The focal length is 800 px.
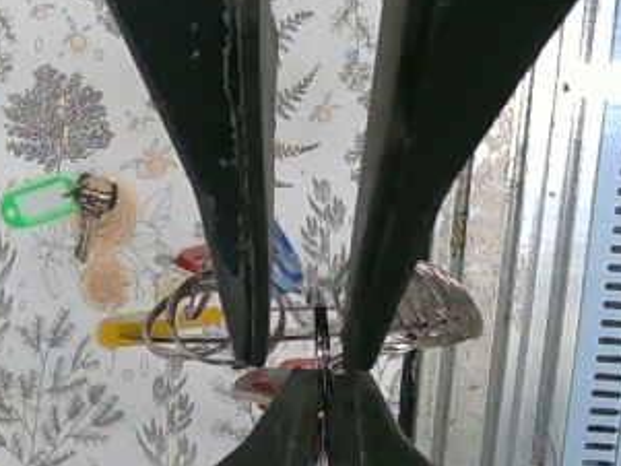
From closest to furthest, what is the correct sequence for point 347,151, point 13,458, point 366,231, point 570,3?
point 570,3 → point 366,231 → point 347,151 → point 13,458

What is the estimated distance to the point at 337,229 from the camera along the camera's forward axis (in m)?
0.464

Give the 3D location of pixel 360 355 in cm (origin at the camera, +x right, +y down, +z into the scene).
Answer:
(0.8, 1.9, 12.5)

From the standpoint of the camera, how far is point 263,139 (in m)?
0.099

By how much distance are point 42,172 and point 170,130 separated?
0.399m

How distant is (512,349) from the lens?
46.6 centimetres

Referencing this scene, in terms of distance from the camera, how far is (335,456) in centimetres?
9.6

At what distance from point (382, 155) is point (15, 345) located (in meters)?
0.434

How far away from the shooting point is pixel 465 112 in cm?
9.1

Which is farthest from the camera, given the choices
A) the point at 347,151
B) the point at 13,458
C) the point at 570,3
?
the point at 13,458

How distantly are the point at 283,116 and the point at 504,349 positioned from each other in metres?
0.186

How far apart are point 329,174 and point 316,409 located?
0.351 metres

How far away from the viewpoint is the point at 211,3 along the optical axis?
8.2cm

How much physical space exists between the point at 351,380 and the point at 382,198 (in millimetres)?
37

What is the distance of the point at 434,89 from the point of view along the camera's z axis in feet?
0.291

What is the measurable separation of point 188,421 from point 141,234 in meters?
0.116

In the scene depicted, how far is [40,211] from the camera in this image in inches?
18.60

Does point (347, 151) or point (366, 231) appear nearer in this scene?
point (366, 231)

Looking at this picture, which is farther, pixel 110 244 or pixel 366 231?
pixel 110 244

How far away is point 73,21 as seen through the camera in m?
0.459

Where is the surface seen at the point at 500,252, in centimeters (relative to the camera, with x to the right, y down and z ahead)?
(10.9, 1.1, 45.9)

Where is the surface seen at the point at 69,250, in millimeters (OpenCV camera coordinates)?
(-141, 11, 474)

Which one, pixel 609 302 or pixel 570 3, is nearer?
pixel 570 3
